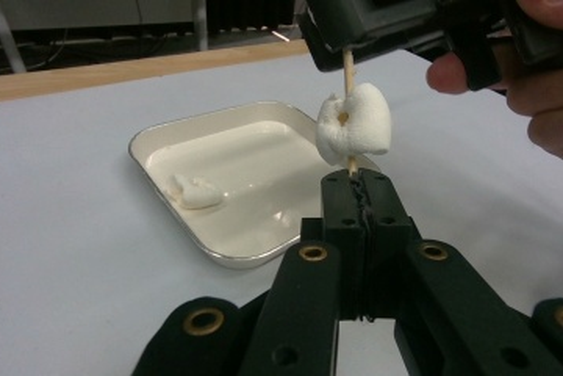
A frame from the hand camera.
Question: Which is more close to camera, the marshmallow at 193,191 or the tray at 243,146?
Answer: It's the marshmallow.

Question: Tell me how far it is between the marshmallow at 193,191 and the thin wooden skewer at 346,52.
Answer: approx 14.2 cm

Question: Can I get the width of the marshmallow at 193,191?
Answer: About 2.1 cm across.

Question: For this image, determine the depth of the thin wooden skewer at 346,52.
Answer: About 12.1 cm.

